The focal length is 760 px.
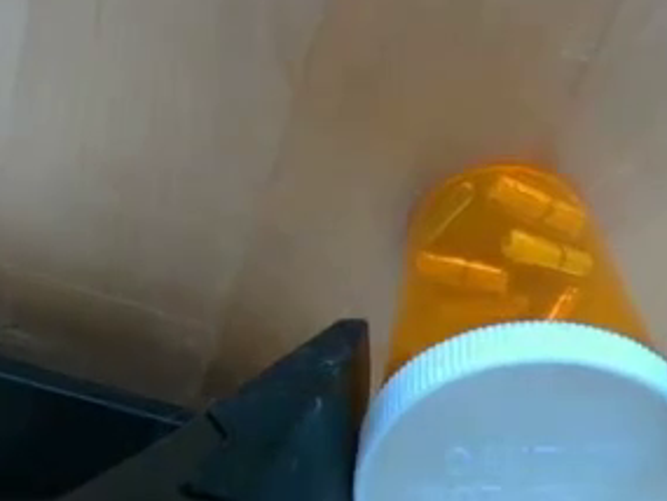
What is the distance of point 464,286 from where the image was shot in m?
0.109

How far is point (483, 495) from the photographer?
87mm

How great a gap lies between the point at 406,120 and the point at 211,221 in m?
0.041

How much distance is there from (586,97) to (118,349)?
0.105 m

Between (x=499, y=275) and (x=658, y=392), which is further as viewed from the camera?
(x=499, y=275)

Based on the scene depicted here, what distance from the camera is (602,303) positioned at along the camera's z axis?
10.3 centimetres

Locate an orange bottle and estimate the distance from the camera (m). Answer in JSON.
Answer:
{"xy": [520, 394], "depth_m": 0.081}

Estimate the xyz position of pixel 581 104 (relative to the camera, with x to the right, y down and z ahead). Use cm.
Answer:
(4.5, -2.6, 13.1)

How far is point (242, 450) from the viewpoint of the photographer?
0.069 meters

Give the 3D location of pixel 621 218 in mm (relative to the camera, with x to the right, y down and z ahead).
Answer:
(56, -6, 141)

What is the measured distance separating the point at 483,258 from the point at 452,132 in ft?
0.100

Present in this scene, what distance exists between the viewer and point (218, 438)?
0.072 metres

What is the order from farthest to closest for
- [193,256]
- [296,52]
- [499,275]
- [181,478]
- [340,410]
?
[193,256], [296,52], [499,275], [340,410], [181,478]

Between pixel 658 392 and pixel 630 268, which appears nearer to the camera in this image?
pixel 658 392

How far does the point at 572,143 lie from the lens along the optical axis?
0.441ft

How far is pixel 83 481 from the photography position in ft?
0.482

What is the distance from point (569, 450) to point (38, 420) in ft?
0.325

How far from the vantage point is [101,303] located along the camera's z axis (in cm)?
15.7
